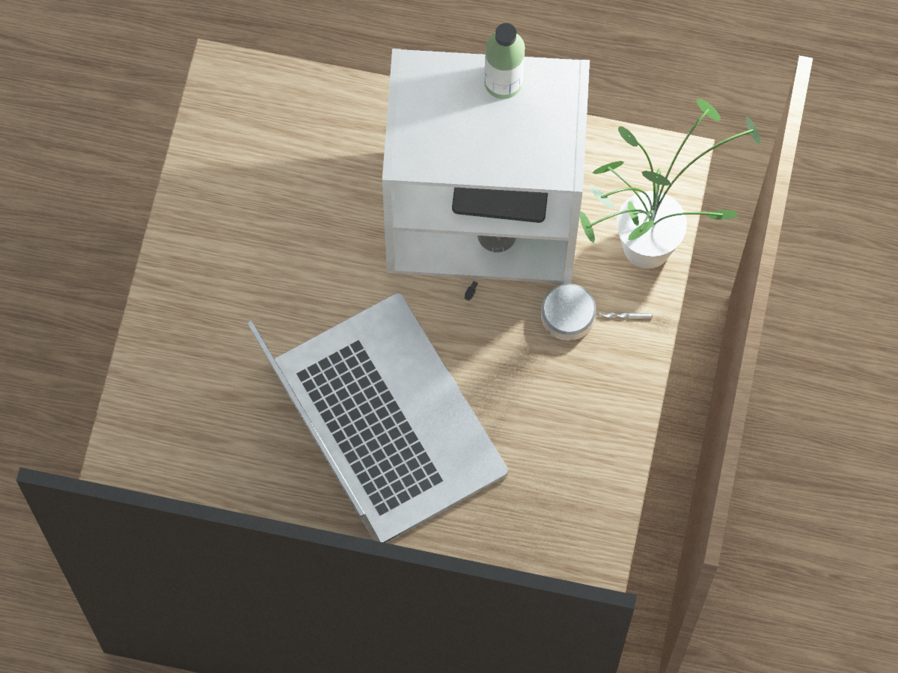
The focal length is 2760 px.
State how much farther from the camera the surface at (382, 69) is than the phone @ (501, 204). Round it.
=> 1.0m.
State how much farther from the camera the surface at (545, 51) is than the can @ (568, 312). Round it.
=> 0.9m.
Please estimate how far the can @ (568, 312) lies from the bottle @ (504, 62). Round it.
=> 0.5m.
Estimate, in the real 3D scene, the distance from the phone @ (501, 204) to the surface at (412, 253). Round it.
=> 0.2m.
